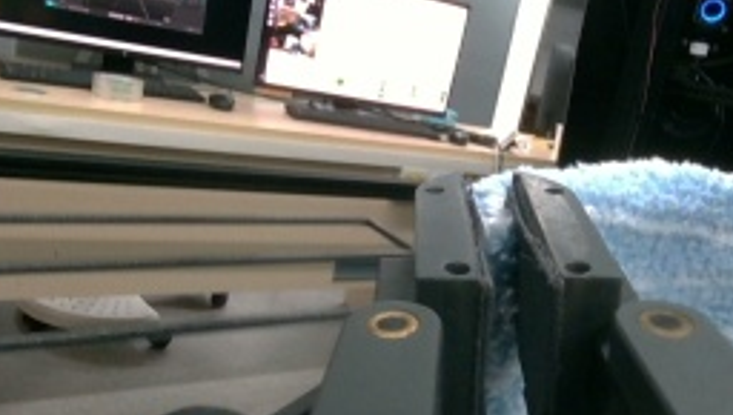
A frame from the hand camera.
Say the depth of the towel at x=705, y=247. Use feet. 0.5 feet
between the spot at x=554, y=364 and the spot at x=714, y=147 which is further from camera the spot at x=714, y=147
